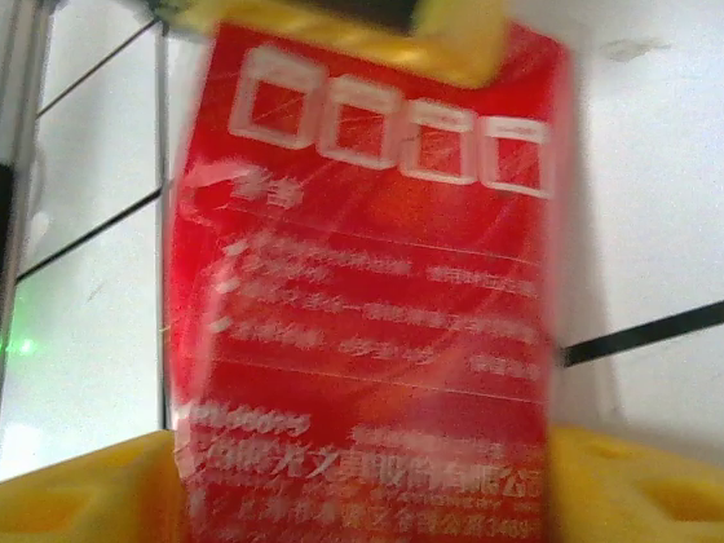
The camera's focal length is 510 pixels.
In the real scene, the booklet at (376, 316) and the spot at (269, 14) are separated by 5.5 centimetres, point to point.
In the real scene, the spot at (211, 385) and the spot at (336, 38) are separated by 6.5 centimetres, point to point.
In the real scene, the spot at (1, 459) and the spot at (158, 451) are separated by 16.4 centimetres, point to point.
